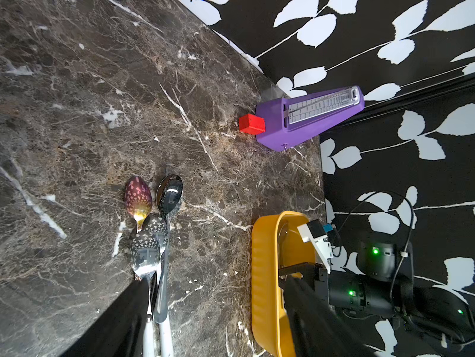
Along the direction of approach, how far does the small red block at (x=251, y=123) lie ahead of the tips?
35.5 centimeters

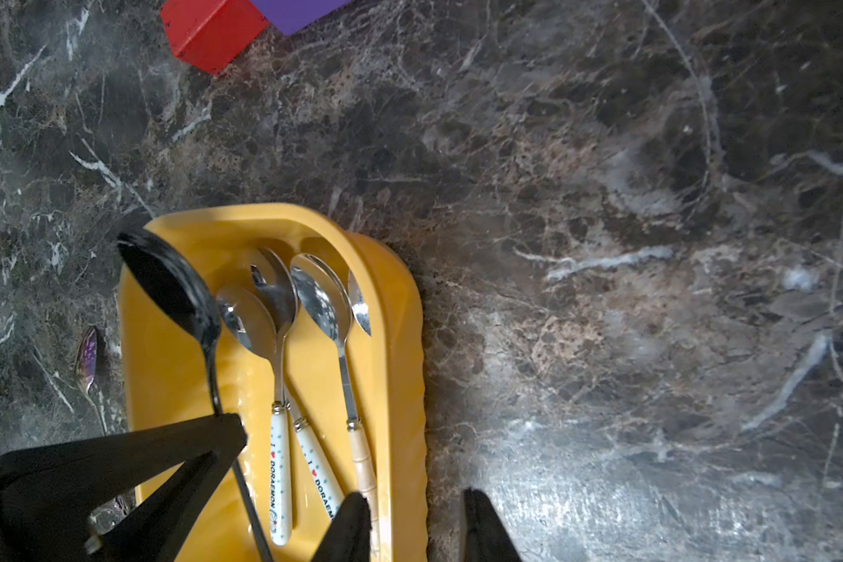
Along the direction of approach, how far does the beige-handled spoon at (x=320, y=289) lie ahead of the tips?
11.1 centimeters

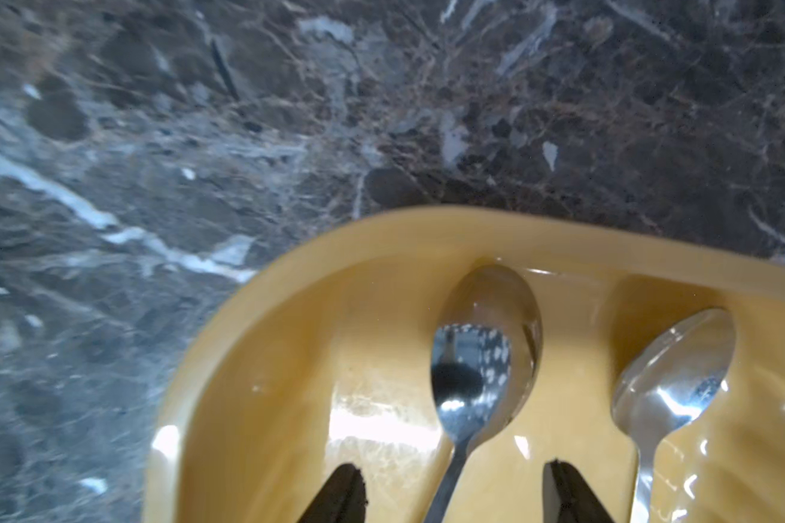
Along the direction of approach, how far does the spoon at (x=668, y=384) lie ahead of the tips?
2.9 centimeters

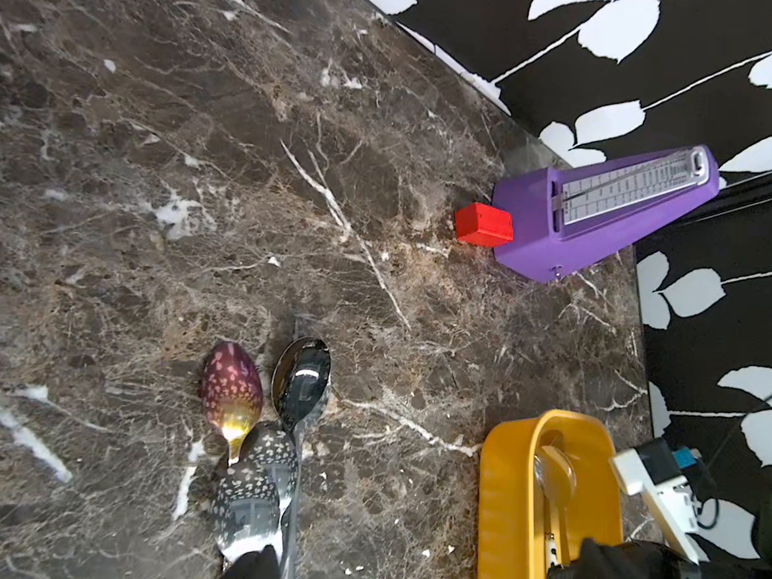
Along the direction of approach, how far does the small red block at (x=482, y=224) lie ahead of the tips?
35.8 centimeters

